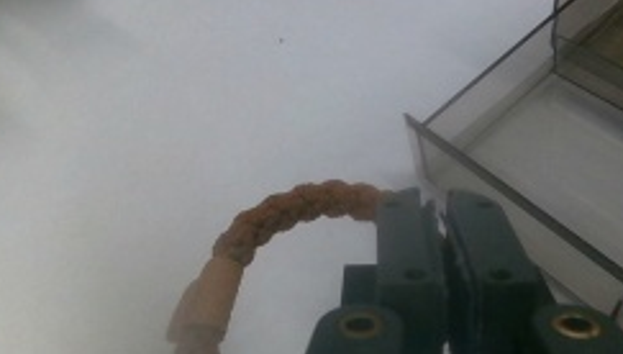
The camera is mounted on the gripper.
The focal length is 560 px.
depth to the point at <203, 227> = 7.8 in.
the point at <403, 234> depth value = 3.4 in.
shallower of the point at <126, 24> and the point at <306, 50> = The point at <306, 50>.
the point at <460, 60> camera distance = 8.5 in.
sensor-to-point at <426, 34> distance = 9.0 in.
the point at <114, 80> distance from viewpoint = 10.3 in.
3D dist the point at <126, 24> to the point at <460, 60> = 6.5 in.
